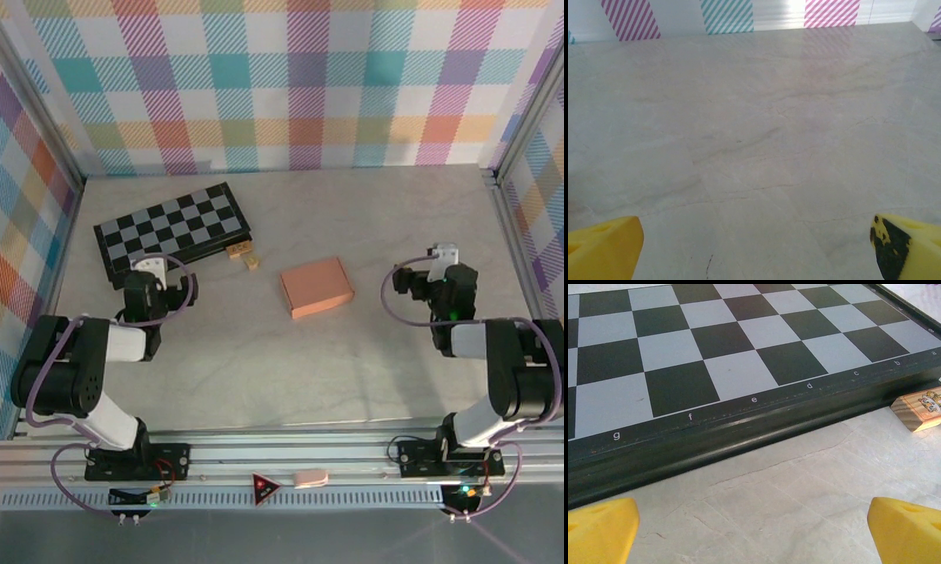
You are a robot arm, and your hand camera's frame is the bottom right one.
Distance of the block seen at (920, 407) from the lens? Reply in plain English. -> 0.183 m from the camera.
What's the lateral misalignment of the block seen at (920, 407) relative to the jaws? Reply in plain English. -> Approximately 0.137 m to the right.
